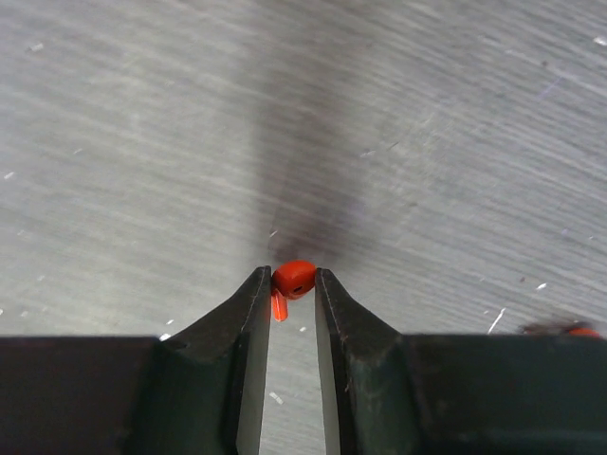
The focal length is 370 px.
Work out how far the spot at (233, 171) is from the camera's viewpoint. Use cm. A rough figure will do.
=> 14
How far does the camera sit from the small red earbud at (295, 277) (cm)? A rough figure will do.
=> 14
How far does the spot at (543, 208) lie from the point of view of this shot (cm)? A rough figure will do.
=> 14
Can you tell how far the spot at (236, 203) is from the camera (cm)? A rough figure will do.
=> 14
